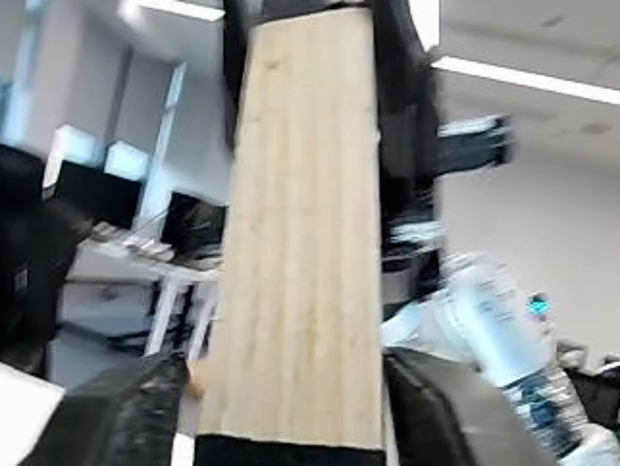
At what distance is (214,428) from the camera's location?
0.285 ft

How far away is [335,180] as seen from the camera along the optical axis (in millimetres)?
120

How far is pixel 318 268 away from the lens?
0.107m

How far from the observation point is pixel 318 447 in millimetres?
84

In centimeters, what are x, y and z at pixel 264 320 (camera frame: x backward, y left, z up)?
(-10.0, 0.8, -1.5)

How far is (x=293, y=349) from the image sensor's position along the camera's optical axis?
0.314ft

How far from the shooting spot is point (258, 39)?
0.483 ft

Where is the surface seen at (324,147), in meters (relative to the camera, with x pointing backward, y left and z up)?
(-0.125, -0.003, 0.017)

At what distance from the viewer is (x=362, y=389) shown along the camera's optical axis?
3.54 inches

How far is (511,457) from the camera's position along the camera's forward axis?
2.50 inches

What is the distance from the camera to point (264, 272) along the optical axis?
10.7cm

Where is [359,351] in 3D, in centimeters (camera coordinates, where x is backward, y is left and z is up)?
(-9.5, -0.8, -2.0)
